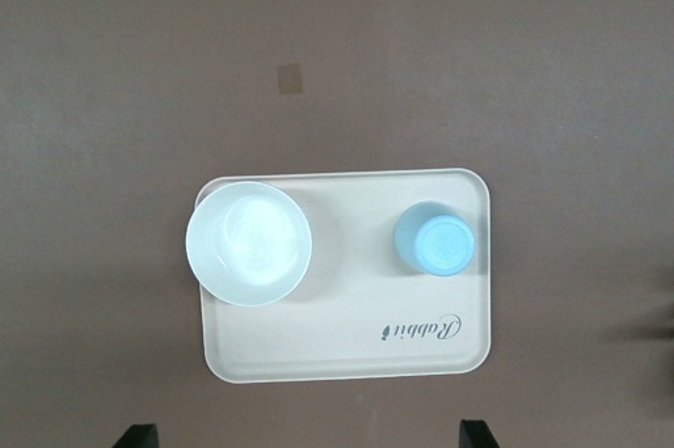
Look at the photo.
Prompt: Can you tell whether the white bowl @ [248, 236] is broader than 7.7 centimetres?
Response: Yep.

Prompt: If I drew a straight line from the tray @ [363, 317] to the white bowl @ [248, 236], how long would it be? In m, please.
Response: Roughly 0.150 metres.

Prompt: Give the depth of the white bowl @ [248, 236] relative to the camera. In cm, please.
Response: Roughly 51.8 centimetres.

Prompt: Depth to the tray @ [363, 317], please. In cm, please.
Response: Roughly 54.6 centimetres.

